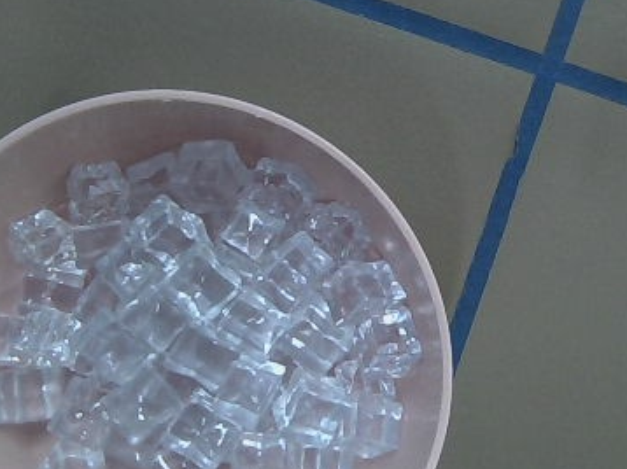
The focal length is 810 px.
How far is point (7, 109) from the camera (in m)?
0.375
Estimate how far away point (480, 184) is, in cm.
38.0
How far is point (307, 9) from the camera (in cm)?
37.3
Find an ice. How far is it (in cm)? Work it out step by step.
Position in the image: (23, 396)
Endpoints: (23, 370), (23, 422)
Size in the image = 422 - 370 = 52 px
Actual size: about 2.2 cm
Depth = focal length * actual size / size in the image = 810 * 2.2 / 52 = 34.3 cm
